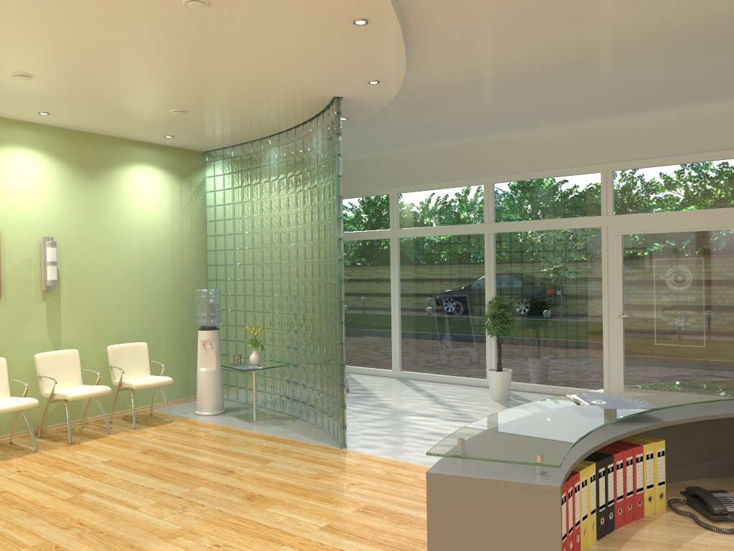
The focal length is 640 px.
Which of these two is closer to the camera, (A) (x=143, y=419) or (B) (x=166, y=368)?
(A) (x=143, y=419)

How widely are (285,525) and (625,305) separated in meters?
5.45

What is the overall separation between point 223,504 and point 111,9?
136 inches

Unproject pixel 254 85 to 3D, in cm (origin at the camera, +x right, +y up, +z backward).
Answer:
(-100, 168, -561)

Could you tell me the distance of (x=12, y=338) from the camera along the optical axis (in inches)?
262

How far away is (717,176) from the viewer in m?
7.32

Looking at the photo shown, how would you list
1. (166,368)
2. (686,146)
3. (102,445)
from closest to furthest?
(102,445)
(686,146)
(166,368)

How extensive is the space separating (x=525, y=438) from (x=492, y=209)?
7.18 metres

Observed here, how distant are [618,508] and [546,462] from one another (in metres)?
0.79

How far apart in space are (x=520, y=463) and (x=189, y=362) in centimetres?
722

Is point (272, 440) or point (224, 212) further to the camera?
point (224, 212)

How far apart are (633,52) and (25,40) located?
15.5 feet

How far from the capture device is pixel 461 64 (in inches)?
221

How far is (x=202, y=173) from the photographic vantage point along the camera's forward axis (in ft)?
28.4

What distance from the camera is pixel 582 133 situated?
26.6ft

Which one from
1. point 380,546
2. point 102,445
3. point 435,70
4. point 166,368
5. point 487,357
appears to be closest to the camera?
point 380,546

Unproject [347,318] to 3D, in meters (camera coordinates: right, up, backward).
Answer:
(-0.33, -0.73, -10.64)

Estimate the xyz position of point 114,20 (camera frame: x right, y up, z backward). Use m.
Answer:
(-1.65, 1.66, -4.14)

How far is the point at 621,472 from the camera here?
7.88ft

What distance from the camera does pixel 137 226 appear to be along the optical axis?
25.8ft

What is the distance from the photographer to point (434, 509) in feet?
6.35

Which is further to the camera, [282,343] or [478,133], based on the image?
[478,133]

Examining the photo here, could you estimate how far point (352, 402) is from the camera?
8220 millimetres
